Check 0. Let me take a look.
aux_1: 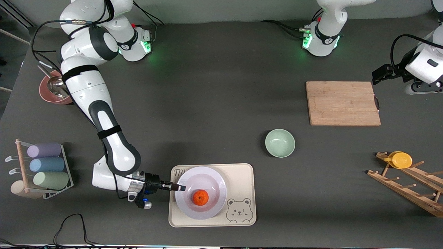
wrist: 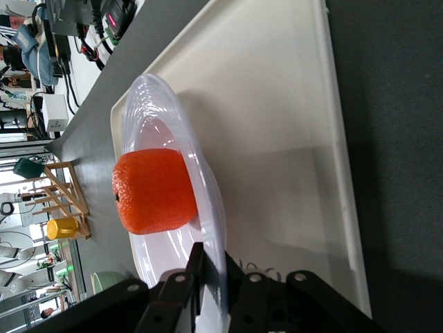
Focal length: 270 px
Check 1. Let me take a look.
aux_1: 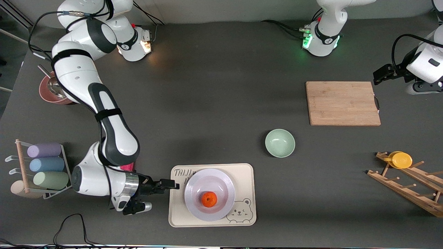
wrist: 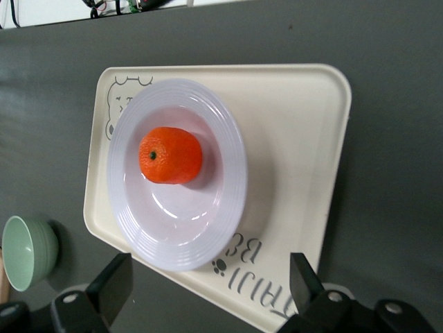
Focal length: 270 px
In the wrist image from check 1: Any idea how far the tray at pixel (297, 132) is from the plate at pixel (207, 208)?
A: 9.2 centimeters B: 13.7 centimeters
B
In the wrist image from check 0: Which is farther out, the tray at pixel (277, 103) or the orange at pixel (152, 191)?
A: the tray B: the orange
B
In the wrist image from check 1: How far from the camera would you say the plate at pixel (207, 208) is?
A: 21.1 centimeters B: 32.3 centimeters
B
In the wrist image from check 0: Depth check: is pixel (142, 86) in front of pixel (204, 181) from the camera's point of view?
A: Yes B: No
B
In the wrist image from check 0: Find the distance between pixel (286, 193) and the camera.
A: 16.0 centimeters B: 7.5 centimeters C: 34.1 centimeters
A
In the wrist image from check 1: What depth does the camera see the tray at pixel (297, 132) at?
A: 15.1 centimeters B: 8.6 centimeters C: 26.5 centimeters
C
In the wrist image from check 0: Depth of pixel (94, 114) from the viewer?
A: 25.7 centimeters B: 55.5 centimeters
B
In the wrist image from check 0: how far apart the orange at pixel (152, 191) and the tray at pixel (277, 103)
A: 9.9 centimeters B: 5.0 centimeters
A
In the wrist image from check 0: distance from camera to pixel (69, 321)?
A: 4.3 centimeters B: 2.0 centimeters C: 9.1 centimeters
C
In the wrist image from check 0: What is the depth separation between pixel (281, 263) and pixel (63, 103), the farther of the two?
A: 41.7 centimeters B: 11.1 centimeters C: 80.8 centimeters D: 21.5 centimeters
C
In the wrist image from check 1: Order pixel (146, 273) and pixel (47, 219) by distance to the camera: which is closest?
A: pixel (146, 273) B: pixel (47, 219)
A
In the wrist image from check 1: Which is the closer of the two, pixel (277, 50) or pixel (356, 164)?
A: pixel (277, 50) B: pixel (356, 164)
B
